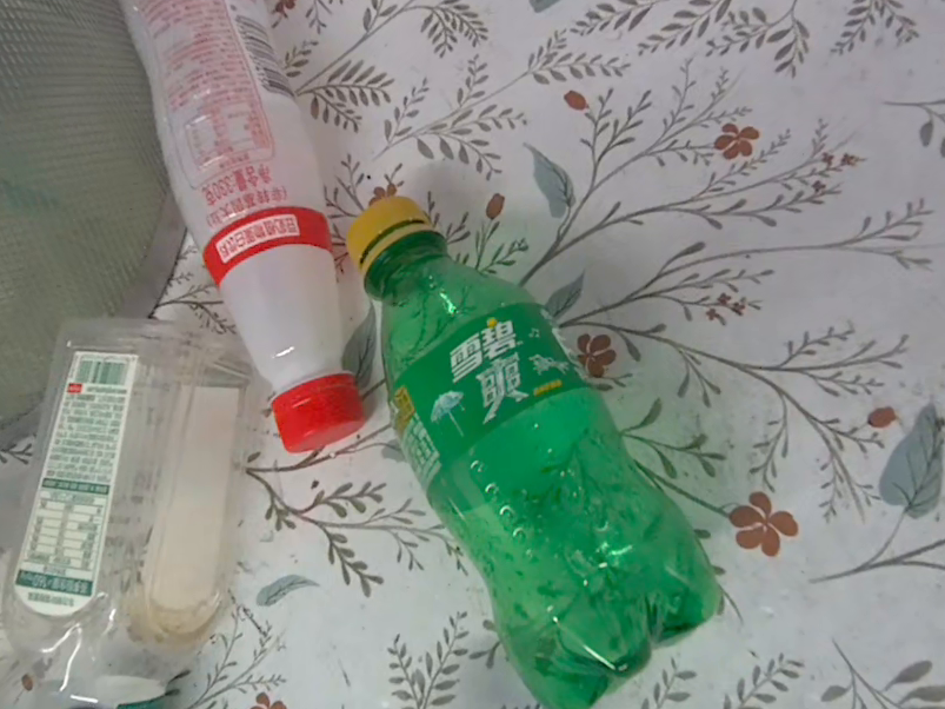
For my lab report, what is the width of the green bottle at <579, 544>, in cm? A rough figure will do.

5 centimeters.

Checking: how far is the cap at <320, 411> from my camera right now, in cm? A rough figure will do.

27 centimeters.

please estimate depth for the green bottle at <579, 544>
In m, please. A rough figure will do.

0.21 meters.

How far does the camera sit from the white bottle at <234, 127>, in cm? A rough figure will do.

28 centimeters.

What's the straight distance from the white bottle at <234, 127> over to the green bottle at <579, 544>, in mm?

182 millimeters.

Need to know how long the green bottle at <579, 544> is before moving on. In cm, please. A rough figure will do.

16 centimeters.

